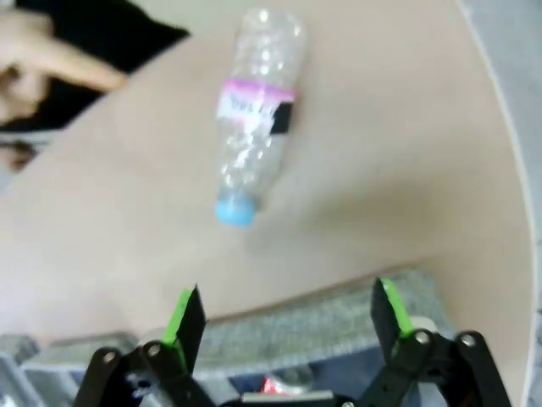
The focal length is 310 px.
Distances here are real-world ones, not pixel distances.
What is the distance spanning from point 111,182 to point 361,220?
0.886 feet

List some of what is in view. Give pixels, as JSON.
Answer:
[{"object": "small clear bottle", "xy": [253, 135]}]

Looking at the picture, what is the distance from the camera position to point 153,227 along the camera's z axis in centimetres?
31.7

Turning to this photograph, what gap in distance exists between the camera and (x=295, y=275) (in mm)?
281

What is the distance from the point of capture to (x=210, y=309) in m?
0.316

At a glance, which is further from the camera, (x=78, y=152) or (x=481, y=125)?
(x=78, y=152)

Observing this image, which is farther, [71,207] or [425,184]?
[71,207]

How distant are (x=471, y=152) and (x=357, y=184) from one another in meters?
0.104

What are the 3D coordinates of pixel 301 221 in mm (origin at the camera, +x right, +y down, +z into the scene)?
(29, 9, 270)

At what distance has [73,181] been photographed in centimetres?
34.4

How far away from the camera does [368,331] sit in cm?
19.2

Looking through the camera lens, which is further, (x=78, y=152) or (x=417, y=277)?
(x=78, y=152)

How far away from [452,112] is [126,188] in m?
0.330

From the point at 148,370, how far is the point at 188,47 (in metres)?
0.284

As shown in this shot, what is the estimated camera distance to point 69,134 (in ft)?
1.094

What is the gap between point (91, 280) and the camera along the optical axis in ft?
1.203

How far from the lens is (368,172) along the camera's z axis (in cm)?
24.6

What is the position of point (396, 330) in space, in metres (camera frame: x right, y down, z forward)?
(0.046, 0.043, 0.101)
